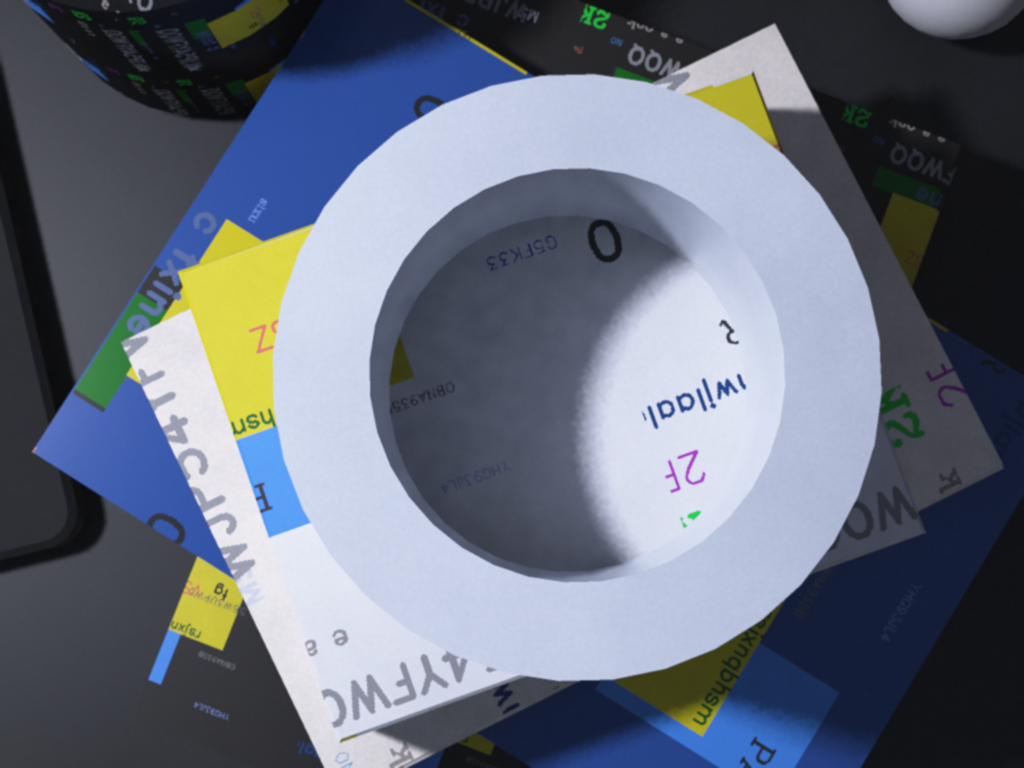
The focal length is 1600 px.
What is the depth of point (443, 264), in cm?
34.1
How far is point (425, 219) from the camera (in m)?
0.29
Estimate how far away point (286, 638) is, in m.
0.37
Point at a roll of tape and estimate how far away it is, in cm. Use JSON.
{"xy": [659, 193], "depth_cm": 30.1}
